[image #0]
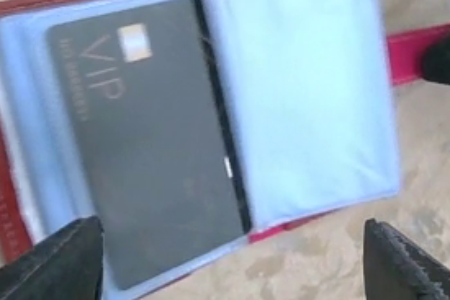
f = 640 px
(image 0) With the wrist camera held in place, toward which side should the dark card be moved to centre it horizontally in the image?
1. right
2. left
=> 1
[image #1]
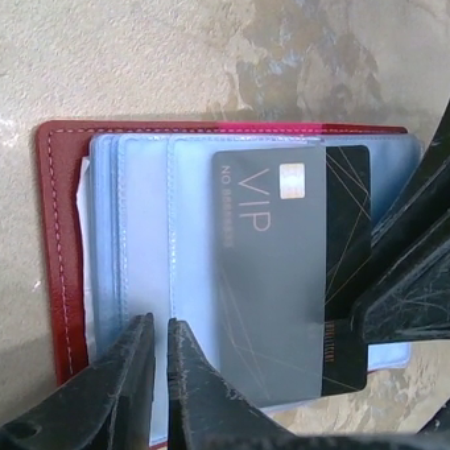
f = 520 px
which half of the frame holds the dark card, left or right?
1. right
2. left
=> 1
